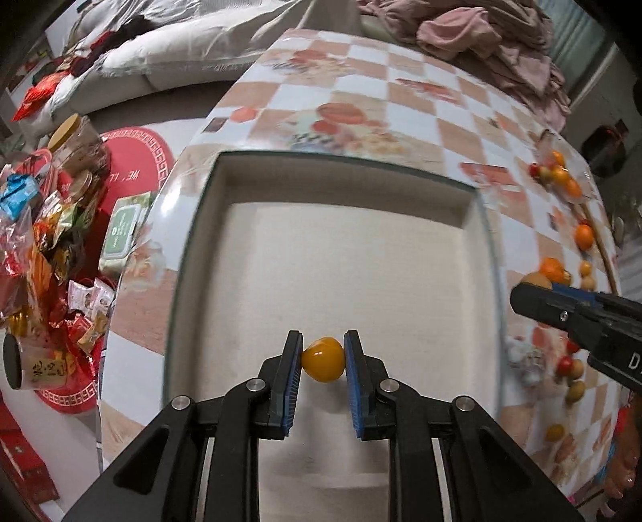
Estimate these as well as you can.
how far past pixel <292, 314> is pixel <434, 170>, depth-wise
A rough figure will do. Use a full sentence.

Behind pixel <292, 314>, at a greater camera distance, sits pixel <434, 170>, by 54 mm.

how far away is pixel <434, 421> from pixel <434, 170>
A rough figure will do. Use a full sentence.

Measured point to point, pixel <434, 170> and pixel <434, 421> are 222 mm apart.

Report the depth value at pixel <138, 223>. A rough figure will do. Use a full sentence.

Seen from the camera, pixel <138, 223> lies at a depth of 309 mm.

